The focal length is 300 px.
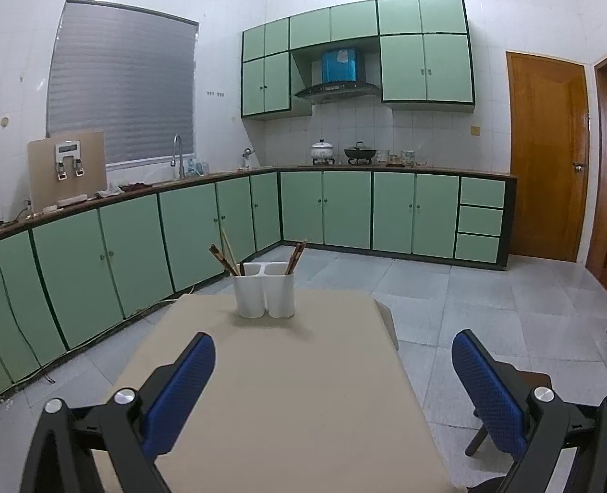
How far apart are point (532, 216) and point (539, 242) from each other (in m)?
0.282

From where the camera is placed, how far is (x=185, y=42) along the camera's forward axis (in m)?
2.151

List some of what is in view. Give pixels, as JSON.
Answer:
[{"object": "brown stool", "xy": [528, 378]}]

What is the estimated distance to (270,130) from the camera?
3.393 meters

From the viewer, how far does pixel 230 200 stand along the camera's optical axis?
7.592 feet

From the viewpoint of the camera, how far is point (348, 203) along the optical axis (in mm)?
2609

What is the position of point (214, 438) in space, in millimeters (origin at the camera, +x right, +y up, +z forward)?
(-148, -301, 380)

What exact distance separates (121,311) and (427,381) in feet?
5.687

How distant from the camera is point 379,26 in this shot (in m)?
2.042

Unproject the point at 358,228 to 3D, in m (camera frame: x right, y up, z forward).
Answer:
(0.499, 0.161, 2.633)

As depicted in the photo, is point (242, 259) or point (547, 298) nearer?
point (547, 298)

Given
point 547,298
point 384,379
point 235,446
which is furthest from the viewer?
point 547,298

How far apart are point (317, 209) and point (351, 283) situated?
94.8 centimetres

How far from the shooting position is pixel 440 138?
8.228ft

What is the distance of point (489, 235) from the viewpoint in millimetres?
2063

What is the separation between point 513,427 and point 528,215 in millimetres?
3081

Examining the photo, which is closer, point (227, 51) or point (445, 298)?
point (445, 298)

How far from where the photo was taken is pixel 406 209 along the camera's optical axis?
236.0 cm
